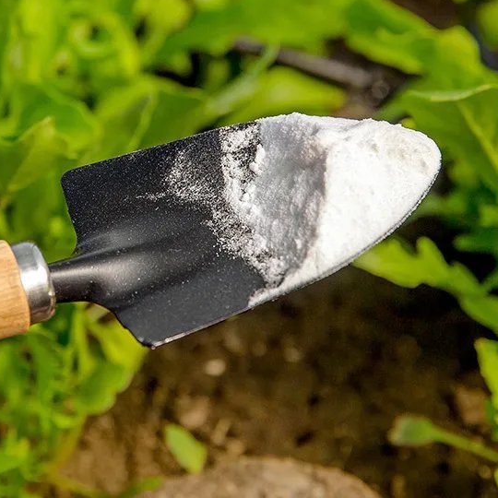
Give me the longest visible dimension of the powder pile.
A. 6.8 centimetres B. 14.6 centimetres
=> A
Do you know how wide the powder pile is?
A. 2.7 centimetres B. 4.2 centimetres C. 1.8 centimetres
=> B
